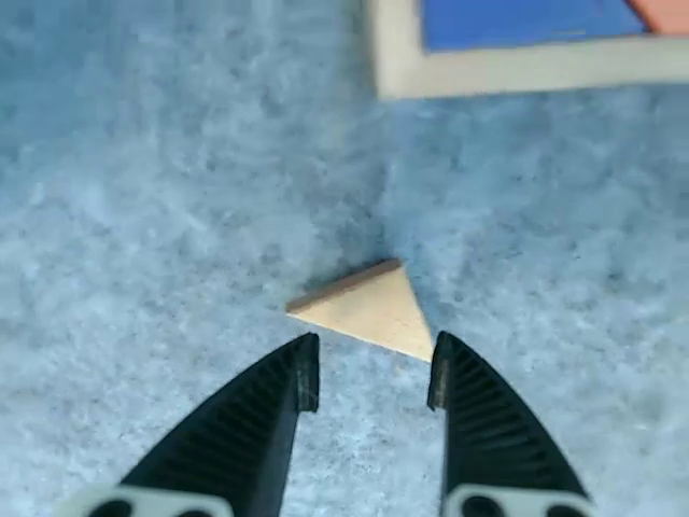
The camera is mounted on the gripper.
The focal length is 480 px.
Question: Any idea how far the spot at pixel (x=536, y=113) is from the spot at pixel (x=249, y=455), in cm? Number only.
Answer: 10.0

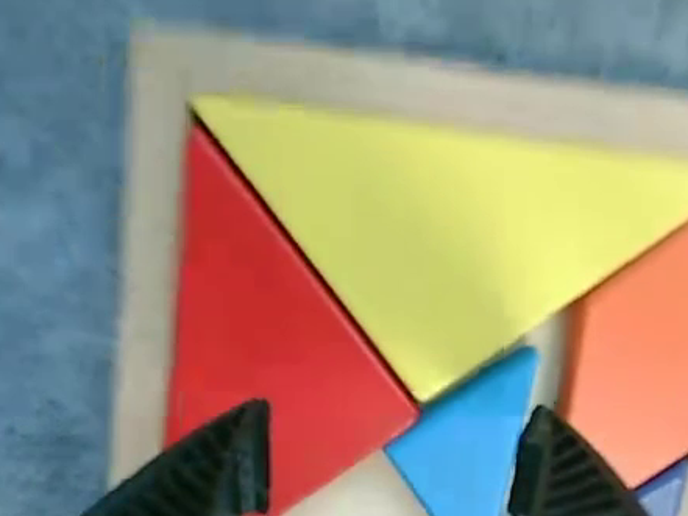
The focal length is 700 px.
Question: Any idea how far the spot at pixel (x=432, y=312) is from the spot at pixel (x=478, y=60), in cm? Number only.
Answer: 4.7

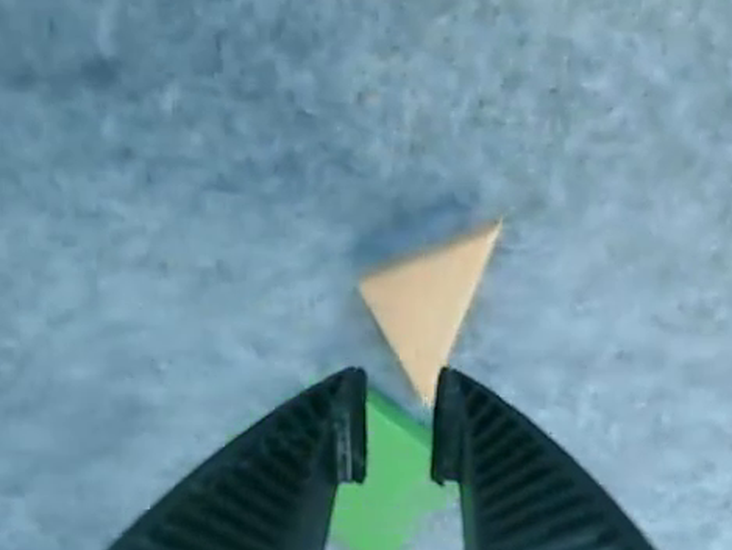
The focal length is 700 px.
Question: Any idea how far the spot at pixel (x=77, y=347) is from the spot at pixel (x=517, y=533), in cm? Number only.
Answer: 12.0

